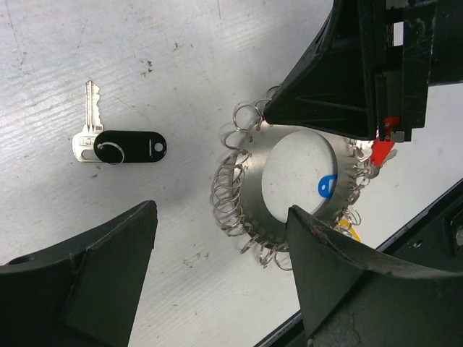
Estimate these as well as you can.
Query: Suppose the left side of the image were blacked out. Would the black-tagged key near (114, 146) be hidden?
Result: yes
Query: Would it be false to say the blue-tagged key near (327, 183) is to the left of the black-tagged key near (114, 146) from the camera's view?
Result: yes
